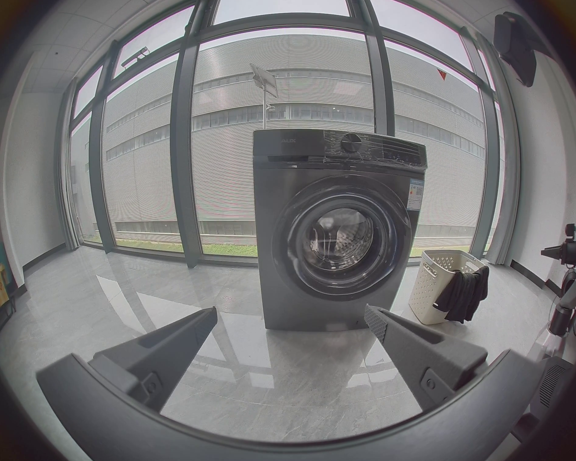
1. How far does the camera sit from the spot at pixel column 342, row 250 in mm? Just the number.
570
2. How far does the camera sit from the spot at pixel column 163, row 212 in mm? Just the number.
1224
3. How far does the camera sit from the spot at pixel column 288, row 146 in mm? Just the number.
423
